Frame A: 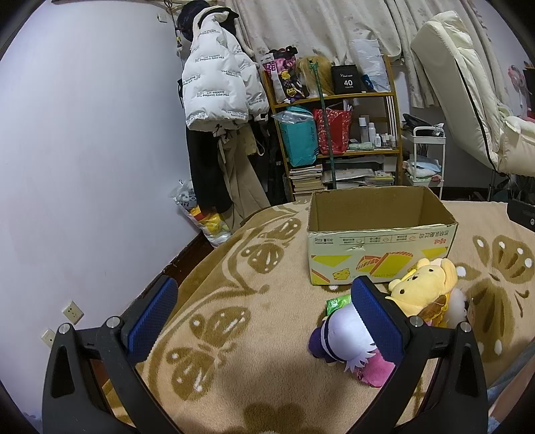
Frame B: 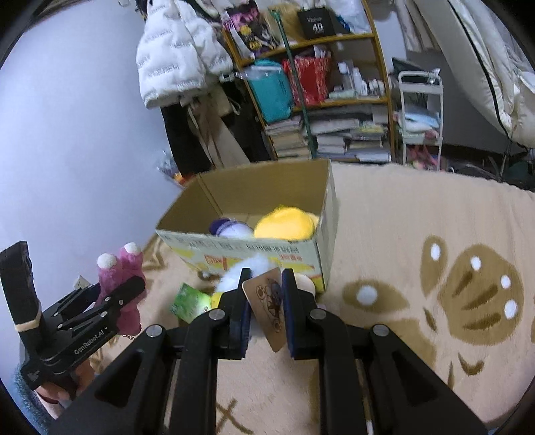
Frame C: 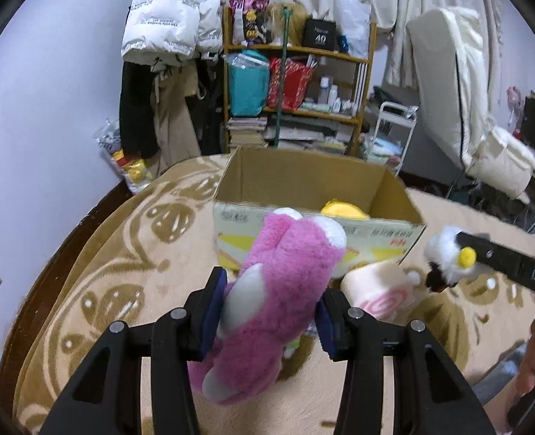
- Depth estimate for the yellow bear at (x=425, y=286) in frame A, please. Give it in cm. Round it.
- 17 cm.
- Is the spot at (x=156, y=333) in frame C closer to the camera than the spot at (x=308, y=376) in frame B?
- Yes.
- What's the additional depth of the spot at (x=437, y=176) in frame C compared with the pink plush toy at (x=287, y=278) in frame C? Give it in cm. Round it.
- 116 cm.
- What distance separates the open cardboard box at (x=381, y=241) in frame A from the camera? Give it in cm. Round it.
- 25 cm.
